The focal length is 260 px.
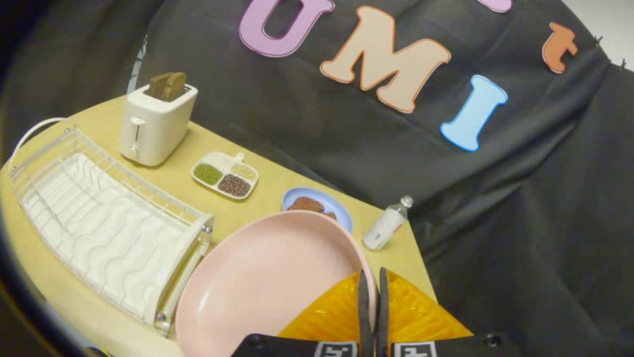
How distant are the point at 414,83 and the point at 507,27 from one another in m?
0.452

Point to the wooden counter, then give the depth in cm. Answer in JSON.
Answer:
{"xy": [264, 183], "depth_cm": 72.4}

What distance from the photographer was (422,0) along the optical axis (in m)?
0.571

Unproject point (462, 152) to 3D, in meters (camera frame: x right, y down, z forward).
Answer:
(0.516, -0.107, 0.805)

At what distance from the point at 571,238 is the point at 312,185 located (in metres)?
0.932

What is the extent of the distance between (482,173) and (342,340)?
3.188ft

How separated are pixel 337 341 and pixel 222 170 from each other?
26.10 inches

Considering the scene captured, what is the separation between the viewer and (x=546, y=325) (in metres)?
0.433

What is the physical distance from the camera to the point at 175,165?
24.21 inches

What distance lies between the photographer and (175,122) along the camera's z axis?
1.774ft

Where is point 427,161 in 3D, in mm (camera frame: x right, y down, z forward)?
(389, -70, 846)

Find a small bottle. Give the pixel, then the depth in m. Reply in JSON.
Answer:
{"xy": [387, 223], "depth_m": 0.619}

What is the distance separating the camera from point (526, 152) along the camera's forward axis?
75.0 centimetres

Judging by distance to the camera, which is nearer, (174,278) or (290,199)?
(174,278)

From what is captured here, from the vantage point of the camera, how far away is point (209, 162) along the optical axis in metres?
0.679

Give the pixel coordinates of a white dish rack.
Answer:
(108, 226)

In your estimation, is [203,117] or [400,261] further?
[203,117]

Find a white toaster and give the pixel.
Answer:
[156, 123]

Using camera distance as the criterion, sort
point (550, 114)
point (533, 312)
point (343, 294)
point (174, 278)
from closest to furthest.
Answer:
1. point (343, 294)
2. point (174, 278)
3. point (533, 312)
4. point (550, 114)

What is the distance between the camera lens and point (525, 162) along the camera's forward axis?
755 mm

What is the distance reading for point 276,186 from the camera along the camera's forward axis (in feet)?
2.408

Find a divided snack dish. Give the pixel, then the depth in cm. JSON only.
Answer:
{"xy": [226, 174], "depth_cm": 66.7}
